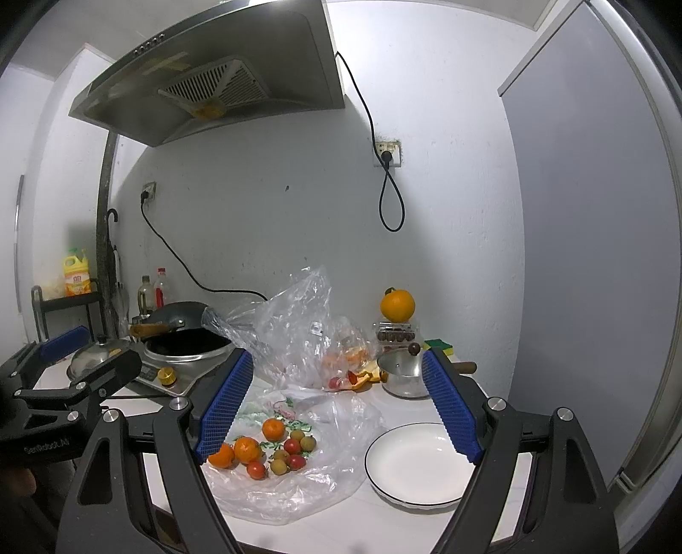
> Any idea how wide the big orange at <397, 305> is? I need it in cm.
9.7 centimeters.
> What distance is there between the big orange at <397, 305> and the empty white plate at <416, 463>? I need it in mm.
432 millimeters.
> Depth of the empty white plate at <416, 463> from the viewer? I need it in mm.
305 millimeters.
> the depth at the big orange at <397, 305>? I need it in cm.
68.5 centimeters.
